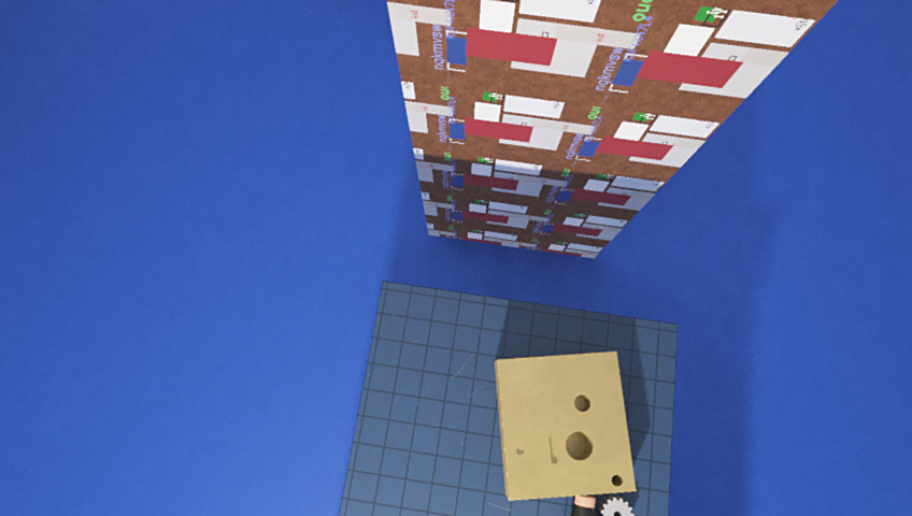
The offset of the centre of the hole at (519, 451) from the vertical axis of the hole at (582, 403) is 0.121 meters.
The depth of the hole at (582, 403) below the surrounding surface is 0.038 meters.
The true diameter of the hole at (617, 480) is 0.017 meters.
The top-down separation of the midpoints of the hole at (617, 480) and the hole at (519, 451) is 0.150 meters.
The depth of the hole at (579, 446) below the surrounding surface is 0.052 meters.
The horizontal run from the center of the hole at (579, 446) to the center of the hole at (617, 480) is 0.073 meters.
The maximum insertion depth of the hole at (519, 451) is 0.004 meters.
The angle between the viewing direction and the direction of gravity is 14 degrees.
